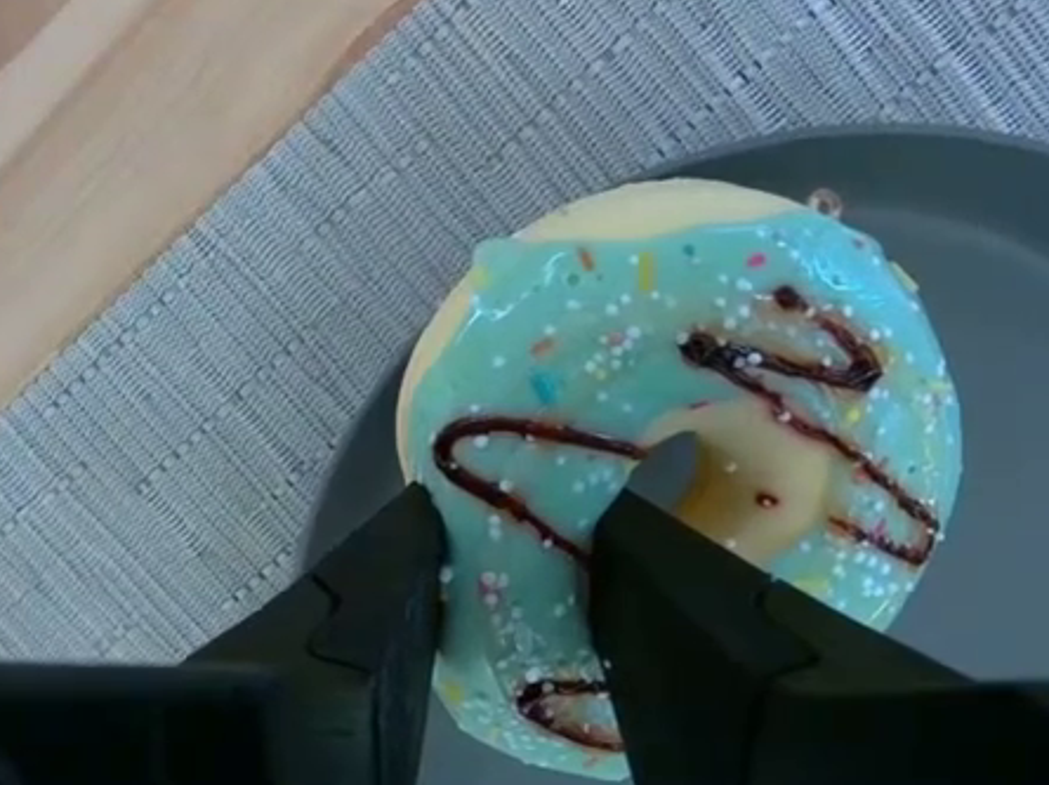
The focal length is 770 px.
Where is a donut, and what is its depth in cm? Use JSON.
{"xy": [687, 307], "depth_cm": 8.6}
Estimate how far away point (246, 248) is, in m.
0.15
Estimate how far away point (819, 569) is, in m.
0.10
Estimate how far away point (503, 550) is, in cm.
9.0
